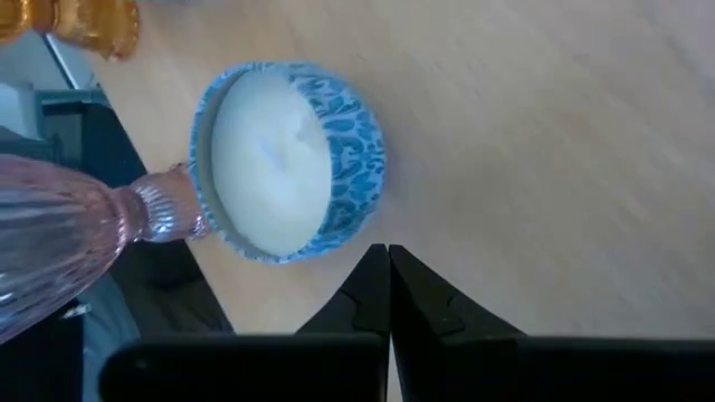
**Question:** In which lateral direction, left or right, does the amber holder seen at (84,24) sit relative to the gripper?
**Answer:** Left, no doubt.

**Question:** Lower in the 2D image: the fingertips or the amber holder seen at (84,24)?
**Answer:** In the 2D image, the fingertips appear lower than the amber holder seen at (84,24).

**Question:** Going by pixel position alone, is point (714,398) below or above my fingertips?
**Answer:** Point (714,398) appears below the fingertips in the photo.

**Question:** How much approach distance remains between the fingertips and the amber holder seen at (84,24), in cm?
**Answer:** I'd say 8cm.

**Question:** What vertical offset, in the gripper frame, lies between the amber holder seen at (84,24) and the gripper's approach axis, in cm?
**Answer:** I'd say 7cm up.

